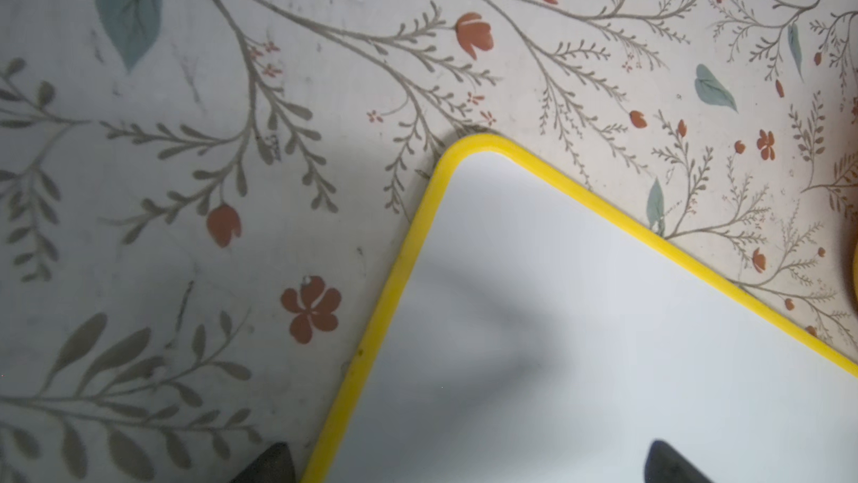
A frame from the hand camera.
**Describe the move, relative to the hand, that would put the fingertips at the whiteboard at x=557, y=343.
(1) right: 34 mm, up: 2 mm and forward: 42 mm
(2) left: 34 mm, up: 2 mm and forward: 42 mm**
1

